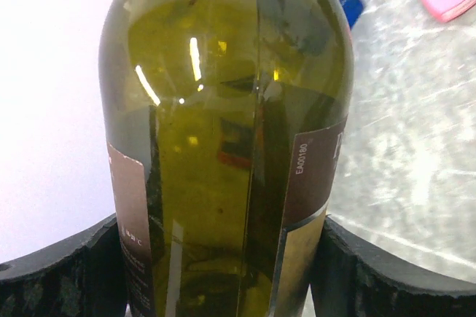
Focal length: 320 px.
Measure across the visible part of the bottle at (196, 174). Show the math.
Actual span ≈ 6.2 cm
Endpoints: (111, 174), (333, 174)
Apparent span = 333 - 111 = 222 px
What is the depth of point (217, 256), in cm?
8.3
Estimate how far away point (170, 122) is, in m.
0.070
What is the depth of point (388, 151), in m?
0.336
